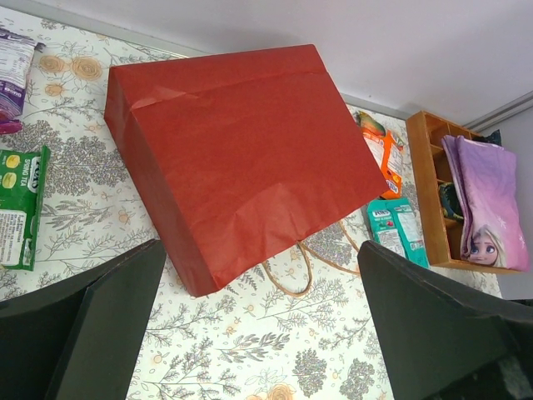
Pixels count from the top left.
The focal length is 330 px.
1. Which way does the purple packet @ (x=17, y=49) need to move, left or right, to be horizontally centred in the photo?
right
2. Which side of the image would the paper bag @ (x=246, y=156) move toward on its way to the green packet @ (x=22, y=170), the left or the right?
left
3. To get the purple packet @ (x=17, y=49) to the green packet @ (x=22, y=170), which way does it have to go in the frame: down or up?
down
4. To place the paper bag @ (x=246, y=156) at the purple packet @ (x=17, y=49), would a person move it down or up in the picture?
up
